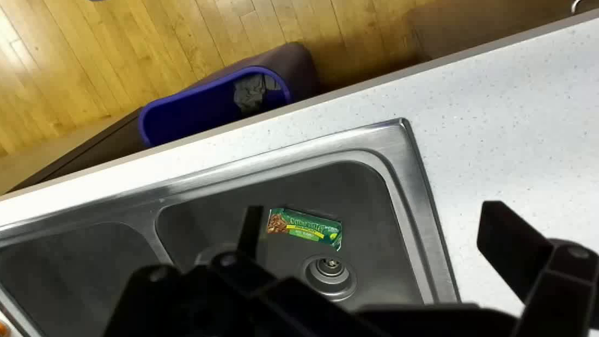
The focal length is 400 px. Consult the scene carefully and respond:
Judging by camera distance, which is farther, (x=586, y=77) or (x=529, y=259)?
(x=586, y=77)

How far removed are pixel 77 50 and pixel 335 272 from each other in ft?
4.18

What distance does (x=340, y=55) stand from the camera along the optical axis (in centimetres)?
128.2

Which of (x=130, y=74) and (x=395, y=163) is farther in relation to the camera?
(x=130, y=74)

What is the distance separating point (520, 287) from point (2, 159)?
1.94 metres

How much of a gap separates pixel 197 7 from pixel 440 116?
108.9cm

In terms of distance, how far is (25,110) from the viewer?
1611mm

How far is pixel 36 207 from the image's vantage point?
0.63m

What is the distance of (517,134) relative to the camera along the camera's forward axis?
1.435ft

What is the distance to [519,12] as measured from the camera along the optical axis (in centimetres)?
71.6

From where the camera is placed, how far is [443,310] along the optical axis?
0.305 feet

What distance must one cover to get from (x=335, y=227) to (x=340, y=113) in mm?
278

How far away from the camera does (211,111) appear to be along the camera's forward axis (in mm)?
1087

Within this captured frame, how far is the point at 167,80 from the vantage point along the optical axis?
1.44 metres

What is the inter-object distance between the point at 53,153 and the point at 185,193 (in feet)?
2.84

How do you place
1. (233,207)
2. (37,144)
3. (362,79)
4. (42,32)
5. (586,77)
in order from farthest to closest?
1. (37,144)
2. (42,32)
3. (362,79)
4. (233,207)
5. (586,77)

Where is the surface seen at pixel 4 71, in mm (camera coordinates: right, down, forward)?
(-1148, -377, 1545)

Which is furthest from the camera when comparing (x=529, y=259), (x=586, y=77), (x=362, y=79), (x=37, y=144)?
(x=37, y=144)

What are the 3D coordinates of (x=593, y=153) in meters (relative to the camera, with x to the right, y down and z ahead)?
(0.318, -0.016, 0.432)

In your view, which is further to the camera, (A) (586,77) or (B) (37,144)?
(B) (37,144)

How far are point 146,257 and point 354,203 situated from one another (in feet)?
1.48

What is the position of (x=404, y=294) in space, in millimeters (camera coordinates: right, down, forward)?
(196, 235, 742)

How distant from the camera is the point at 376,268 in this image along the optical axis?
28.54 inches
